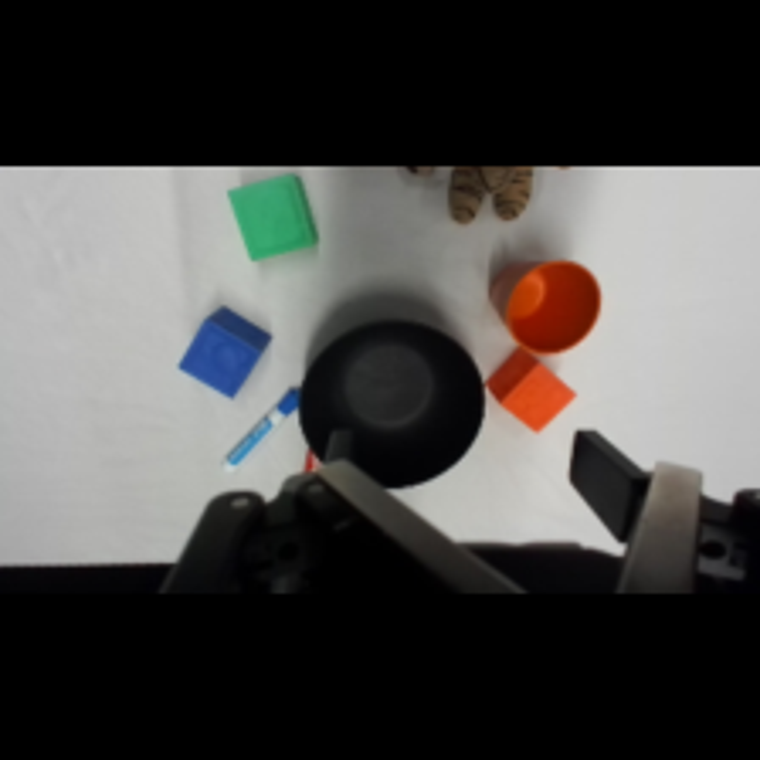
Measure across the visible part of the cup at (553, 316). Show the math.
Physical span ≈ 8.2 cm
Endpoints: (553, 262), (553, 351)
Span in pixels = 351 - 262 = 89 px
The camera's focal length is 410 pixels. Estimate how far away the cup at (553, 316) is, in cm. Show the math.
Depth = focal length * physical span / span in pixels = 410 * 8.2 / 89 = 37.8 cm
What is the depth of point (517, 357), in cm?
42.6
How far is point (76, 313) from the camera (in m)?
0.398
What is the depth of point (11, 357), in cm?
40.9
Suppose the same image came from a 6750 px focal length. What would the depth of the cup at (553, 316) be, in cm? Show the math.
Depth = focal length * physical span / span in pixels = 6750 * 8.2 / 89 = 621.9 cm
